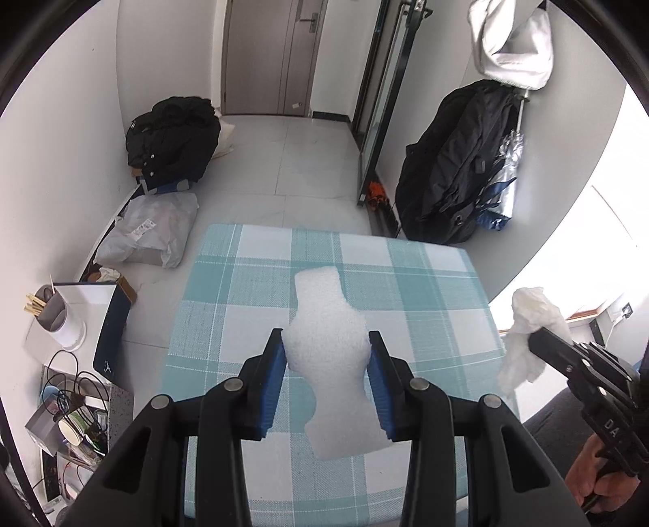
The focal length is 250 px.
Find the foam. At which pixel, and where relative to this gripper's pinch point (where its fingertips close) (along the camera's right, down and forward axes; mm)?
[325, 349], offset (1, -4, -27)

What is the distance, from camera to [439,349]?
283 millimetres

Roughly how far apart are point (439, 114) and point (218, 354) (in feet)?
2.234

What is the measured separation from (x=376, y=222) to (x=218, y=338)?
94.8 centimetres

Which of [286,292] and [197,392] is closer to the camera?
[197,392]

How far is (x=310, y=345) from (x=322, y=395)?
0.99 inches

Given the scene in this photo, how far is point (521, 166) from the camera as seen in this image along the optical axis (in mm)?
372

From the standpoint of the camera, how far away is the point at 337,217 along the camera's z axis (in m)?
1.086

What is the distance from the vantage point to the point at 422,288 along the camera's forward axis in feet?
1.114

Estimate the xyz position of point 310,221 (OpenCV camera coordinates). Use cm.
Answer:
(-5.9, -23.7, 104.4)

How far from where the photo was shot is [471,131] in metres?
0.357

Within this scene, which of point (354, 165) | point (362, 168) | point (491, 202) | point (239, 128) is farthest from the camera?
point (239, 128)

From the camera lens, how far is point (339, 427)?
3.80 inches

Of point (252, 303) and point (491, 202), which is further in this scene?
point (491, 202)

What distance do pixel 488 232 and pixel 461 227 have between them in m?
0.074

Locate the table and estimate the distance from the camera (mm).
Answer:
[252,292], 292 mm

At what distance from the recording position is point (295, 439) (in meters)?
0.201

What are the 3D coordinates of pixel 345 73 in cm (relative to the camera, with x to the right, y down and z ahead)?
(18.9, -180.2, 166.8)

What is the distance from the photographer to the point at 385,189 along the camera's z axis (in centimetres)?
114.5
